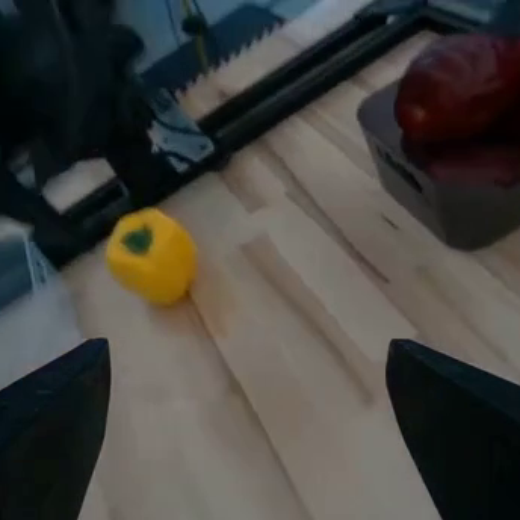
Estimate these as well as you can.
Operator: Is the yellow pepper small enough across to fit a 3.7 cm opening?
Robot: no
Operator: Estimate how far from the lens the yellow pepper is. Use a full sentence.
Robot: The depth at the yellow pepper is 42.7 cm.
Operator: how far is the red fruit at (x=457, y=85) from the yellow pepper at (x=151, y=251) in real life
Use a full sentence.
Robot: The straight-line distance between the yellow pepper at (x=151, y=251) and the red fruit at (x=457, y=85) is 26.1 cm.
